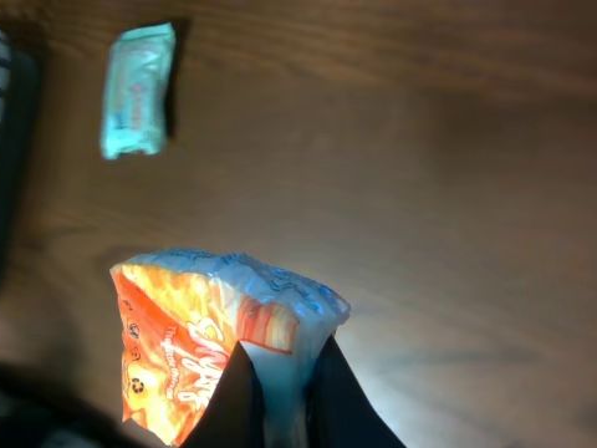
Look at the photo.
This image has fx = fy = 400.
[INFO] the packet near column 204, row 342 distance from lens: 9.8 cm.
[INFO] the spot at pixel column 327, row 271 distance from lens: 34.4 cm.
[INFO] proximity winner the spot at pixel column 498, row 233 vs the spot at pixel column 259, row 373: The spot at pixel column 259, row 373.
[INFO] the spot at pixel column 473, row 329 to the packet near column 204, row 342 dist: 26.5 cm.
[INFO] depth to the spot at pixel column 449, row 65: 31.8 cm.
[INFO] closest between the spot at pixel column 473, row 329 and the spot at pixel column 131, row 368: The spot at pixel column 131, row 368.
